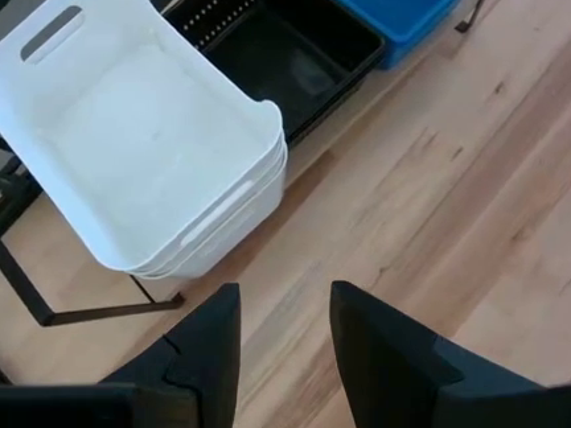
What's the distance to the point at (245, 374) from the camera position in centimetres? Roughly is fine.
38 centimeters

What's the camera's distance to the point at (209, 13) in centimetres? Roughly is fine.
39 centimeters

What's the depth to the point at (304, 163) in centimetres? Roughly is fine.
41 centimeters

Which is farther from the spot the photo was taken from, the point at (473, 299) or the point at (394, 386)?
the point at (473, 299)

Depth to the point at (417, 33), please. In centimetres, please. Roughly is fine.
34 centimeters

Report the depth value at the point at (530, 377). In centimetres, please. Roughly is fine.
37 centimeters

